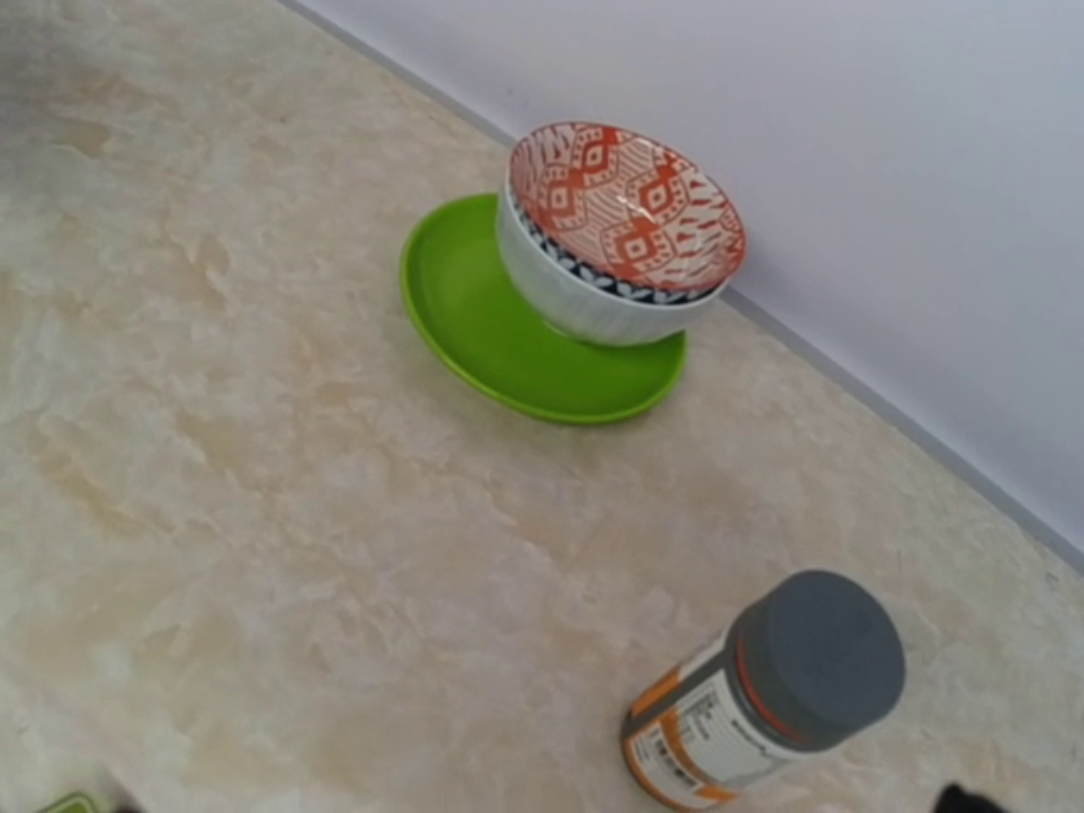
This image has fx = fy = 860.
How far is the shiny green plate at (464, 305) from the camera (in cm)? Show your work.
True span ≈ 14.2 cm
Edge pixels: (411, 236), (644, 409)
Apparent span = √((644 - 411)² + (409 - 236)²) = 290 px
Depth = focal length · true span / apparent span = 860 · 14.2 / 290 = 42.1 cm
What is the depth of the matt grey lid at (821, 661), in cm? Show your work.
True span ≈ 4.9 cm
Edge pixels: (775, 589), (864, 727)
Apparent span = √((864 - 775)² + (727 - 589)²) = 164 px
Depth = focal length · true span / apparent span = 860 · 4.9 / 164 = 25.7 cm
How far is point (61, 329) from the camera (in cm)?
34.6
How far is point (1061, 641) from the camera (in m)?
0.431
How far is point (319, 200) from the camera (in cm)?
44.2
